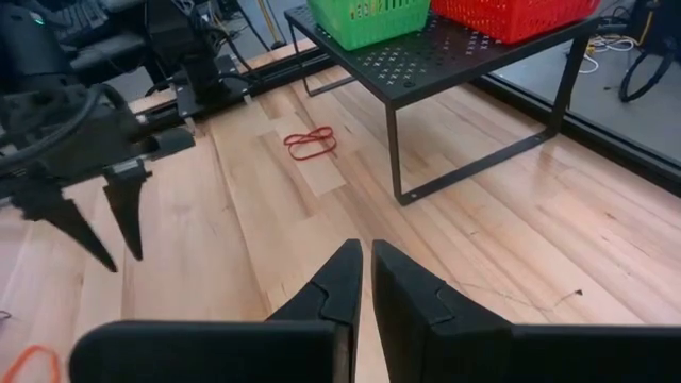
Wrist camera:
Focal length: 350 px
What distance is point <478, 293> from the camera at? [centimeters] 29.0 centimeters
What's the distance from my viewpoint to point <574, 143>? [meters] 0.394 meters
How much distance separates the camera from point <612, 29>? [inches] 85.4 inches
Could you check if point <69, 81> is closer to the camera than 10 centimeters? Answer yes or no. no
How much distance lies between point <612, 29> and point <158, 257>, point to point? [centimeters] 287.0 centimeters
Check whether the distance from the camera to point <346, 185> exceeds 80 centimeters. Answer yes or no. no
